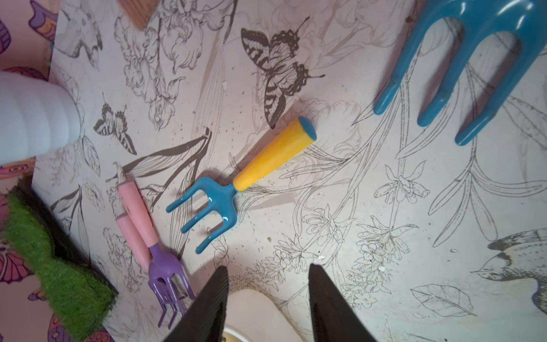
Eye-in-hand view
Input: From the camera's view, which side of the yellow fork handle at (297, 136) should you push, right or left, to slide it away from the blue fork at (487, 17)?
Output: Right
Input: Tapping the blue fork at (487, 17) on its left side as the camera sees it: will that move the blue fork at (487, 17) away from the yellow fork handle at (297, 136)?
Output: Yes
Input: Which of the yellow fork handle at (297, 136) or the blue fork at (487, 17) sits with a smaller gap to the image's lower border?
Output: The yellow fork handle
